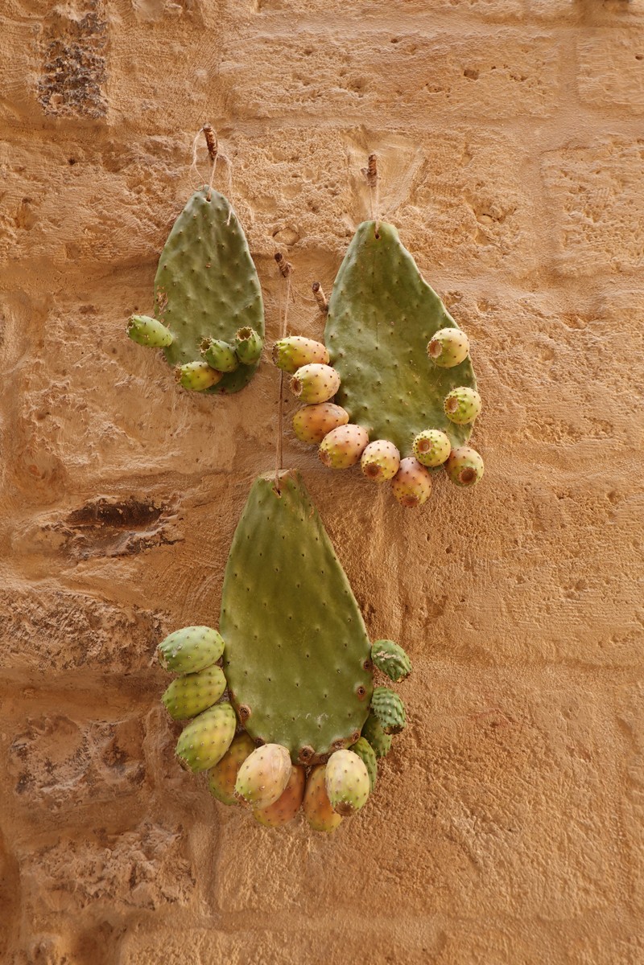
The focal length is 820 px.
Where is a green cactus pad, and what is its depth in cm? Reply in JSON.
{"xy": [293, 626], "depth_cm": 89.2}
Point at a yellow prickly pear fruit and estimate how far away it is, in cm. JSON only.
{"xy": [285, 801], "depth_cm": 83.2}
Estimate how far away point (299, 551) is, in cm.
89.3
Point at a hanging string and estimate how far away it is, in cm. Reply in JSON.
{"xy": [286, 276], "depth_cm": 99.7}
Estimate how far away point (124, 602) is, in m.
0.978
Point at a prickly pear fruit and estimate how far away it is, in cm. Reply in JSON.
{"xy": [230, 769], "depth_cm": 84.0}
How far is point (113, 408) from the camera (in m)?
1.030
